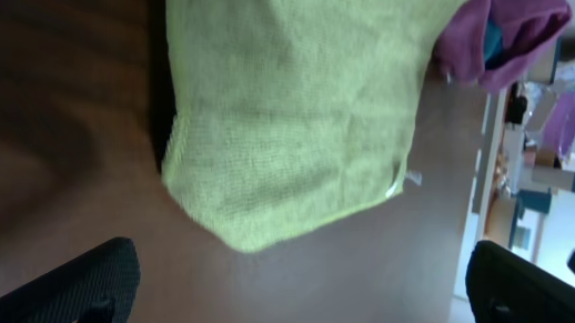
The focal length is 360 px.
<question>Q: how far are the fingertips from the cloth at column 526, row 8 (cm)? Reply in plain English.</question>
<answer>It's 40.9 cm.</answer>
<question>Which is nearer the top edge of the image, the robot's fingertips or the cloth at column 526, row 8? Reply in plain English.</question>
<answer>The cloth at column 526, row 8 is nearer the top of the image than the robot's fingertips.</answer>
